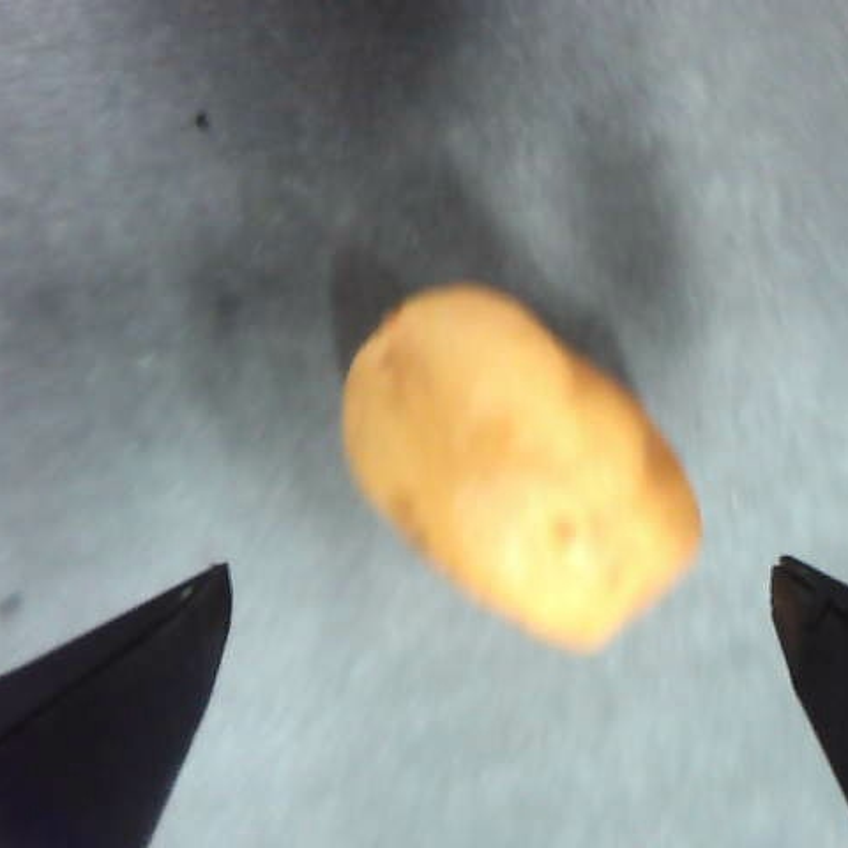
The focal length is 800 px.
Right now, the yellow vegetable is 41 mm from the gripper tips.
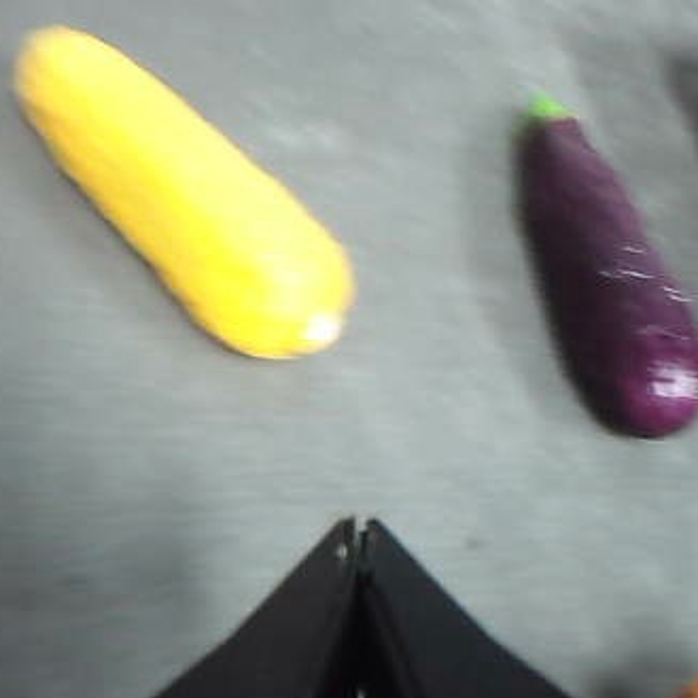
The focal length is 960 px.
Right now, the eggplant is 225 mm from the gripper tips.
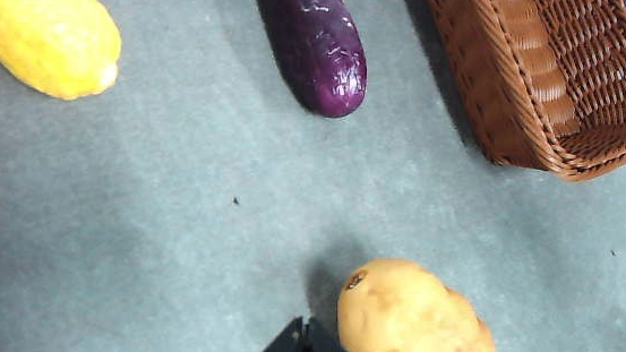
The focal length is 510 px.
Right now, the yellow vegetable at (412, 332) is 111 mm from the gripper tips.
